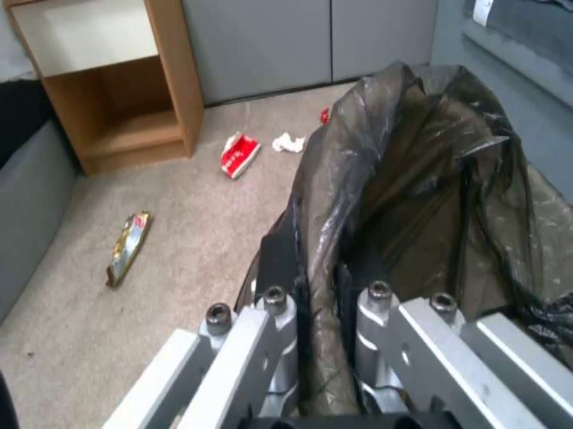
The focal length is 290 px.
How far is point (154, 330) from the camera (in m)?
0.639
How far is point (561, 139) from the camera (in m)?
0.629
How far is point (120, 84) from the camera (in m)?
1.215
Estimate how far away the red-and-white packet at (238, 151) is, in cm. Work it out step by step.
Actual size ~ 14.4 cm
Edge pixels: (224, 172), (249, 137)
Size in the image = sqrt((249 - 224)**2 + (172 - 137)**2) = 43 px
Depth = focal length * actual size / size in the image = 290 * 14.4 / 43 = 97.1 cm
